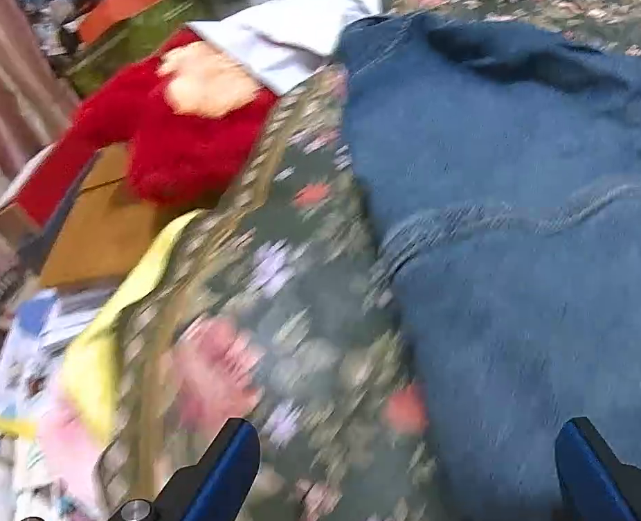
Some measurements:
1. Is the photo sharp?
No, it looks soft and blurry, especially toward the left side.
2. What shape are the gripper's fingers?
Long and narrow
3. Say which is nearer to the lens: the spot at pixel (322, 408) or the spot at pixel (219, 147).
The spot at pixel (322, 408)
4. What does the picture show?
A blue denim item lies on a green floral cloth, with a fuzzy red item and assorted clutter to the left and two gripper fingers at the bottom.
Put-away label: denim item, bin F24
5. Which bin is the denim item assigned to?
Bin F24
